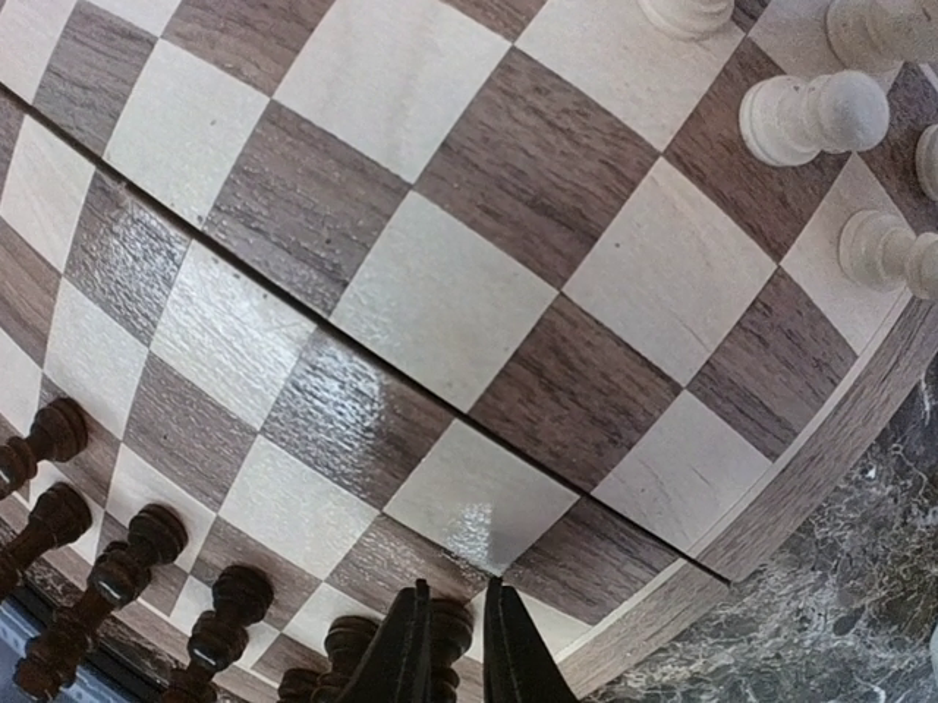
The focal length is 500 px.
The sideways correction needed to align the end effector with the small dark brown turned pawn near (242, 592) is 5.4 cm to the left.
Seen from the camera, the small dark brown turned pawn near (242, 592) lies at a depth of 10.8 cm.
